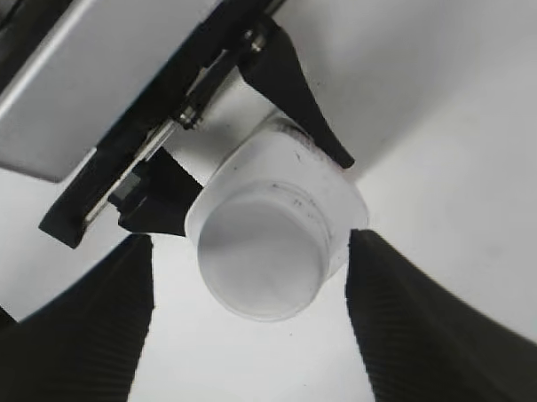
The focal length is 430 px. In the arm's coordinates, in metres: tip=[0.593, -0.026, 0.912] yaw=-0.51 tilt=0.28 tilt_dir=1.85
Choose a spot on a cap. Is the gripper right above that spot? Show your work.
Cap: pixel (265, 252)
Spot straight below the gripper: (254, 256)
Offset right in the image ≈ 0.003 m
Offset up in the image ≈ 0.001 m
Image right, in the arm's axes = (cos(yaw), sin(yaw)) = (cos(-0.51), sin(-0.51)) = (0.873, -0.488)
Image up, in the arm's axes = (-sin(yaw), cos(yaw)) = (0.488, 0.873)
Move = offset right * image right + offset up * image up = 0.003 * (0.873, -0.488) + 0.001 * (0.488, 0.873) = (0.003, -0.001) m
Goal = tip + move = (0.593, -0.026) + (0.003, -0.001) = (0.596, -0.027) m
Distance to move = sqrt(0.003^2 + (-0.001)^2) = 0.003 m
Lined up (within 0.02 m)? 0.003 < 0.02, so yes
